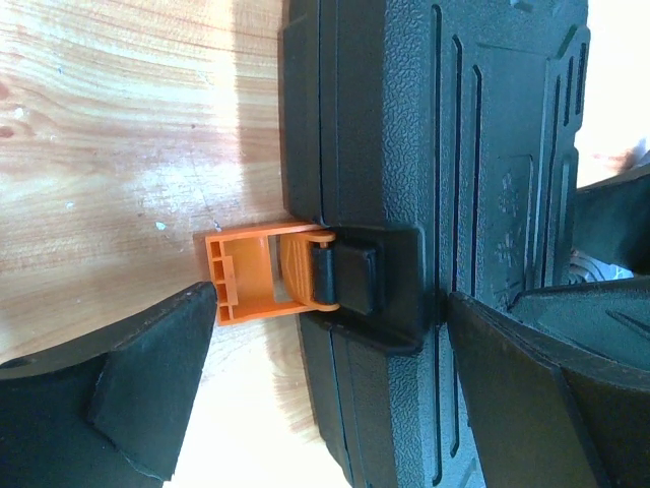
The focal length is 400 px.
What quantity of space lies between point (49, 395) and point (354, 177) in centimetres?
10.1

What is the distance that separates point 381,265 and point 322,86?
0.07 meters

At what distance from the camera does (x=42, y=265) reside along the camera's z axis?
121 millimetres

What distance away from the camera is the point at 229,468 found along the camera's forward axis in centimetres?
17.6

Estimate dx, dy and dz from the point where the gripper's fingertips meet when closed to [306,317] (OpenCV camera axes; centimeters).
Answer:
(-1.0, 1.2, 2.5)

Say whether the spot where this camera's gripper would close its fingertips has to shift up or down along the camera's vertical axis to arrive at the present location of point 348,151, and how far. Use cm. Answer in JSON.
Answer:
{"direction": "up", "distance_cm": 5.1}

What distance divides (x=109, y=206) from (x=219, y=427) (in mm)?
103

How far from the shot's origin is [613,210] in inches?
8.76

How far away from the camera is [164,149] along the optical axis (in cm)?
13.8

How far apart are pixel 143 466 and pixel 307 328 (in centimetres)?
8.9

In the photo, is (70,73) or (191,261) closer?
(70,73)

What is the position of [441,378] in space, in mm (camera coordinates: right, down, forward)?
(41, 49, 148)

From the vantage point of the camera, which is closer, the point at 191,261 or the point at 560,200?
the point at 191,261

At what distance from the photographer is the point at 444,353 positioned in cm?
14.8

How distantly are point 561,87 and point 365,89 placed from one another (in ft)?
0.34

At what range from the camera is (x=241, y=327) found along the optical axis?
169mm

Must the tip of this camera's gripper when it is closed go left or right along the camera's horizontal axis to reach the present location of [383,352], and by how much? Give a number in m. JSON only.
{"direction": "right", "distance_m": 0.019}

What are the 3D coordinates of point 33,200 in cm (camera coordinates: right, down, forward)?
(-8.9, -1.4, 11.7)

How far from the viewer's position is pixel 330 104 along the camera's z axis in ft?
0.45

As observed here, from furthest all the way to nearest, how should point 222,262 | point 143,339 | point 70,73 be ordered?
point 222,262
point 70,73
point 143,339

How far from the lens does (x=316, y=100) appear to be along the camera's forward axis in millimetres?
142

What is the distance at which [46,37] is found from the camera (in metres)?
0.11

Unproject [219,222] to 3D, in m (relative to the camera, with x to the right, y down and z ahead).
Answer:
(-0.044, -0.010, 0.155)

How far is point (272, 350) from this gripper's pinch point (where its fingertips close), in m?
0.05

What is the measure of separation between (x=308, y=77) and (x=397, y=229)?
0.07 m

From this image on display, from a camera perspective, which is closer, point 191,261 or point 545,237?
point 191,261

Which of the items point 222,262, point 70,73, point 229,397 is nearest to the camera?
point 70,73
